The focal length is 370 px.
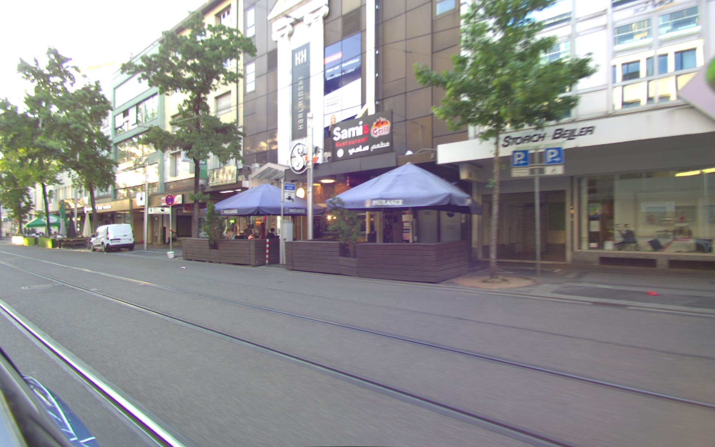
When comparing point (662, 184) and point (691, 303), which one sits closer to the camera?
point (691, 303)

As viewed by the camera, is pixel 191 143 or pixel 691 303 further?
pixel 191 143

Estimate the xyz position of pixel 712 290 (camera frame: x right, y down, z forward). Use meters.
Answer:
(7.44, 1.37, 7.66)

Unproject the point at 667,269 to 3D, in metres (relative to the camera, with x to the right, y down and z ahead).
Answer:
(8.87, 1.30, 10.43)

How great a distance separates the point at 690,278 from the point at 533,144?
191 inches

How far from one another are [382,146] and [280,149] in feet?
30.6

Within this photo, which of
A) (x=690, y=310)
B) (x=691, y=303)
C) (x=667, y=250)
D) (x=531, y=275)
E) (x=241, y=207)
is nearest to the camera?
(x=690, y=310)

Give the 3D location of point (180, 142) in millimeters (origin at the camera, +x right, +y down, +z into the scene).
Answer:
(-9047, -4102, 19558)

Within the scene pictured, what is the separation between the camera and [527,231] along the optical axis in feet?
60.7

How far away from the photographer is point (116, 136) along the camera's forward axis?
38.5 m

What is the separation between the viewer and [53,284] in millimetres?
10547

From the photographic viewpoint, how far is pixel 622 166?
36.7ft

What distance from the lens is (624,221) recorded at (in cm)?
1177

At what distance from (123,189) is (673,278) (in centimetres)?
4125

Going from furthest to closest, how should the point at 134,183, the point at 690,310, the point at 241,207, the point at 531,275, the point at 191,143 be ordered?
1. the point at 134,183
2. the point at 191,143
3. the point at 241,207
4. the point at 531,275
5. the point at 690,310

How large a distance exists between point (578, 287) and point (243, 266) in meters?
11.2

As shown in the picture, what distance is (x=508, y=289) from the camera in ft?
27.2

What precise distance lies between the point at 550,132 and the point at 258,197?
10794 mm

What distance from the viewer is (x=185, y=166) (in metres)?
28.6

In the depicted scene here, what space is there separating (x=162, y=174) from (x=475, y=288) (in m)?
29.8

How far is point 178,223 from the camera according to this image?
31972mm

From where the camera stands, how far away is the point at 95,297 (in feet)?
27.6

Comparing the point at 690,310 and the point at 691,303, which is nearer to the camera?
the point at 690,310
